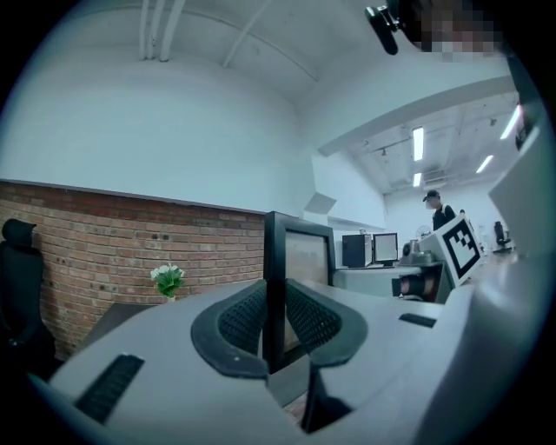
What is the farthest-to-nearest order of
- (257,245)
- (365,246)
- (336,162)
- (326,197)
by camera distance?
(336,162), (365,246), (326,197), (257,245)

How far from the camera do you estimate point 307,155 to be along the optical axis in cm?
121.7

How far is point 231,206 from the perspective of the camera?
0.868 m

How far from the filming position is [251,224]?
1096mm

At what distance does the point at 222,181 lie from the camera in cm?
84.6

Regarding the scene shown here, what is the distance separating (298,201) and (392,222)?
4.857m

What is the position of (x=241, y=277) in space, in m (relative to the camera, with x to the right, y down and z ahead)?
(-0.283, 0.469, 0.969)

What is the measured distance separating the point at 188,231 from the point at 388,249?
2.540 metres

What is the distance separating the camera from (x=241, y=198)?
918mm

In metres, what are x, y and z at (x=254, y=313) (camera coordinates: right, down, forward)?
(-0.017, 0.072, 0.086)

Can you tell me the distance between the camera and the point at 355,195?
2.295 m

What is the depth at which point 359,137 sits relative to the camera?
3.399ft

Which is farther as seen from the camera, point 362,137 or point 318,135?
point 318,135

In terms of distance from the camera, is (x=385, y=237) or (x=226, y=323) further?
(x=385, y=237)

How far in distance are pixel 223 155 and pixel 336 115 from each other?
3.902ft

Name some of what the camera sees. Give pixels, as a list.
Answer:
- person [440,209]

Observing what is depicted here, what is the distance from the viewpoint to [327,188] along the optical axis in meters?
1.245

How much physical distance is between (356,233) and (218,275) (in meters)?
2.488
